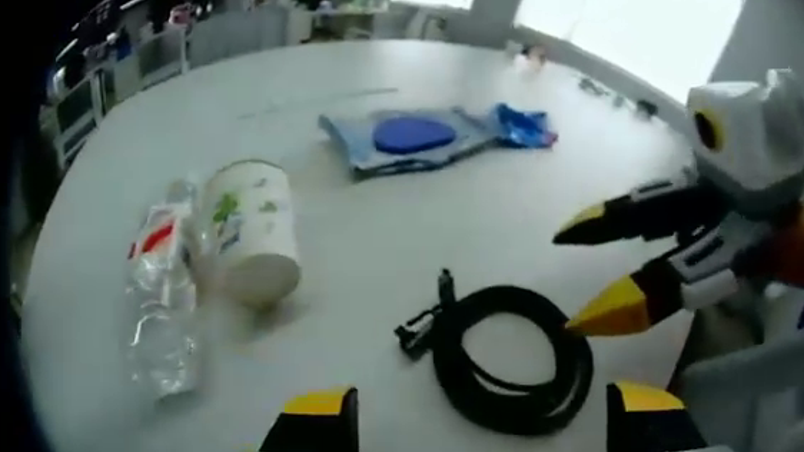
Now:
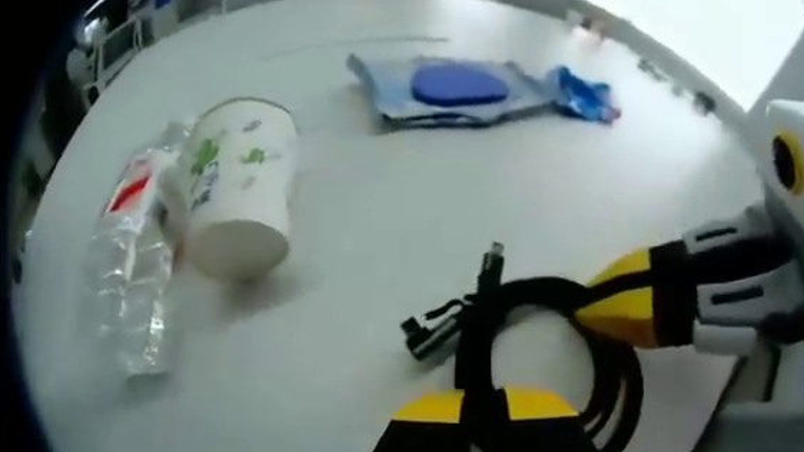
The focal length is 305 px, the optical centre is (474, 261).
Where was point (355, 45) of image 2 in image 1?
[318, 102]
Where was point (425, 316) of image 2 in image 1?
[407, 324]
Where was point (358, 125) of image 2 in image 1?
[334, 177]
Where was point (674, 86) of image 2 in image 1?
[615, 98]
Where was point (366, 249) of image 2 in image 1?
[358, 275]
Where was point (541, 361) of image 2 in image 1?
[507, 344]
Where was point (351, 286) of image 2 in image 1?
[350, 304]
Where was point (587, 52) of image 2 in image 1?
[527, 80]
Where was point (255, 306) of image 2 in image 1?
[274, 327]
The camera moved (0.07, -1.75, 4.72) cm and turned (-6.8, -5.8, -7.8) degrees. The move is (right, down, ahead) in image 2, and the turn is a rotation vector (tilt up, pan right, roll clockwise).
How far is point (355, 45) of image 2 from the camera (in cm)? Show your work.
Match in image 1: (318, 102)
Lens distortion: too large to triangulate
Depth by eye ≈ 31.7 cm
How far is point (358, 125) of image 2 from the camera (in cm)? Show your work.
Match in image 1: (334, 177)
Lens distortion: too large to triangulate
Depth by eye ≈ 21.9 cm
